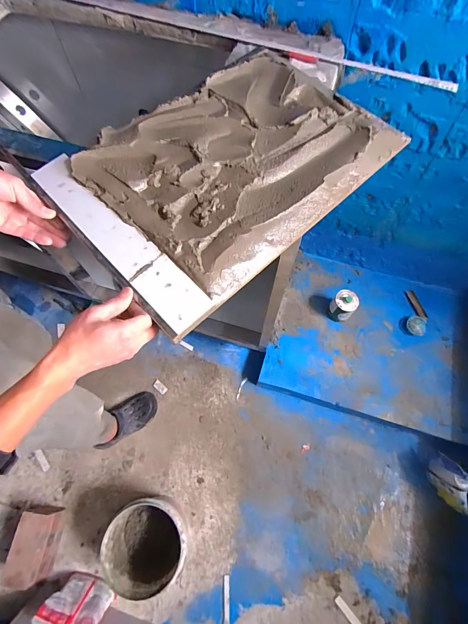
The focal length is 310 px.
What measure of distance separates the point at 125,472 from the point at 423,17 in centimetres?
157.7

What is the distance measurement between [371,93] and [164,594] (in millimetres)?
1638

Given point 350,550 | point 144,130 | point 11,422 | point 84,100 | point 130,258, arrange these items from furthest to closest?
point 84,100, point 350,550, point 144,130, point 130,258, point 11,422

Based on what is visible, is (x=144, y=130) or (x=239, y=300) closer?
(x=144, y=130)

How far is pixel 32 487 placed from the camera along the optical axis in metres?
1.173

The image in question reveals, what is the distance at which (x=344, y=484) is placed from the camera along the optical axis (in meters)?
1.203

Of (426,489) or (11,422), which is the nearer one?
(11,422)

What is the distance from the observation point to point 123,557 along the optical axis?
1.018m

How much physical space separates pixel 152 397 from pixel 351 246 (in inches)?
41.62

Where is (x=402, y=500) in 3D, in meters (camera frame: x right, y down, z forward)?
(0.623, 0.699, 1.162)

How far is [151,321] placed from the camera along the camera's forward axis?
445 mm

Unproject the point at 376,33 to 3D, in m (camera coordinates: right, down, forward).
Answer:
(0.323, -0.632, 0.714)

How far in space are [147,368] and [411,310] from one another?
1.156m

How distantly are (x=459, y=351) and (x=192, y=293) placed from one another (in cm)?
125.8

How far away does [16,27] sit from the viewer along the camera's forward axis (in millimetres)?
1104

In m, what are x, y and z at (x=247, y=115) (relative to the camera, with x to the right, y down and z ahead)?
(0.025, -0.373, 0.595)

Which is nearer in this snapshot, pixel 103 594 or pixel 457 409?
pixel 103 594

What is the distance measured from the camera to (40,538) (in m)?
0.981

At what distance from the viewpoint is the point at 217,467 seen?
121.6 cm

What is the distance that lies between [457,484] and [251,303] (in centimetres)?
93.6

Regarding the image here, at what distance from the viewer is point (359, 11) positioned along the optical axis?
0.687 metres

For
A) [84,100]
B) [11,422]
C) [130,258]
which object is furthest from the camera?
[84,100]

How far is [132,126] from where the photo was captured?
579 mm
